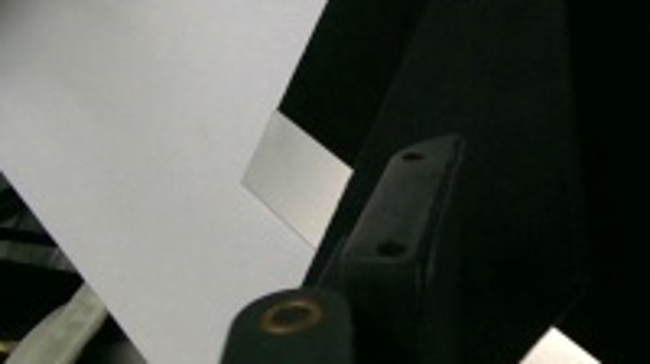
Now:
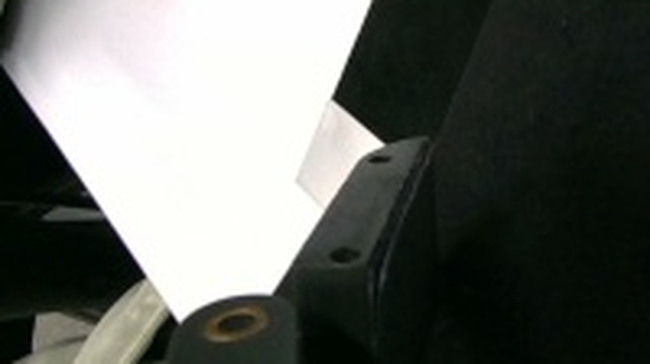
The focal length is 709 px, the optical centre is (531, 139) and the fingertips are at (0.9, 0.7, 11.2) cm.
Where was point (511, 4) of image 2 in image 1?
[433, 29]
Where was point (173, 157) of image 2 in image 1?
[118, 168]
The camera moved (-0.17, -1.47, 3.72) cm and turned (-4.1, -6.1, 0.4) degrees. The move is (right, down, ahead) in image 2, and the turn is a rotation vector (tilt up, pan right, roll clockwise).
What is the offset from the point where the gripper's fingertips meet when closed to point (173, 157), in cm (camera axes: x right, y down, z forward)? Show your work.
In image 1: (118, 168)
Lens distortion: small
Without the rotation = (118, 168) rotated by (4.1, 6.1, -0.4) degrees = (214, 119)
Shift in x = 214 - 173 = 41 px
Pixels from centre = 214 - 531 = -317 px
Depth = (focal length * move right - pixels from centre * move ahead) / shift = (709 * (-0.17) - (-317) * 3.72) / 41 = (-120.53 - (-1179.24)) / 41 = 1058.71 / 41 = 25.8 cm
Right of the camera = (x - centre x) * depth / focal length = (173 - 531) * 25.8 / 709 = -13.0 cm
Down from the camera = (y - centre y) * depth / focal length = (157 - 139) * 25.8 / 709 = 0.7 cm
From the fingertips = (right, down, depth) - fingertips = (-13.0, 0.7, 25.8) - (0.9, 0.7, 11.2) = (-13.9, 0.0, 14.6) cm
Between the fingers? no
